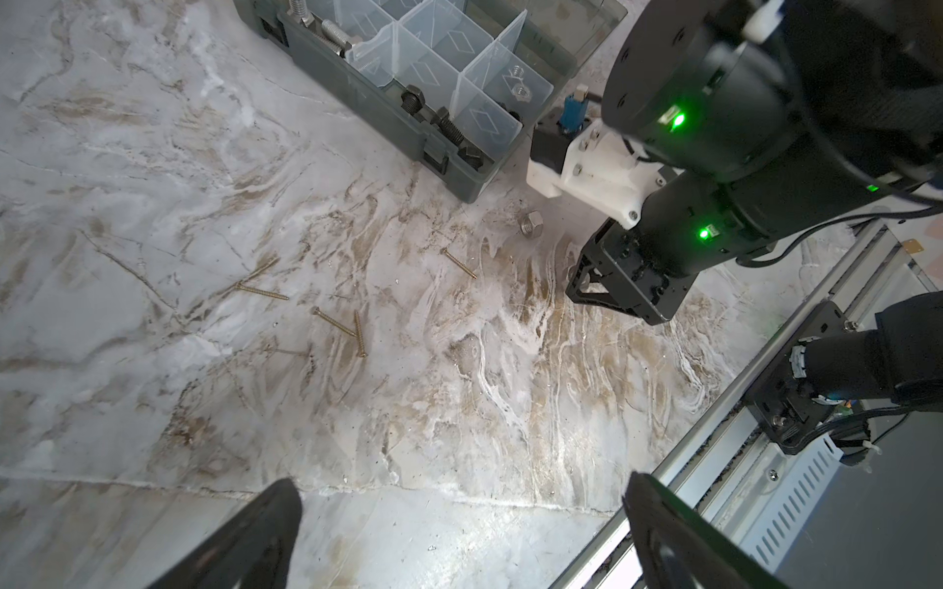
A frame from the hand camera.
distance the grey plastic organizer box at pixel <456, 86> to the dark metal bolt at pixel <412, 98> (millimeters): 49
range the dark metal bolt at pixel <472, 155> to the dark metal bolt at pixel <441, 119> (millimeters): 48
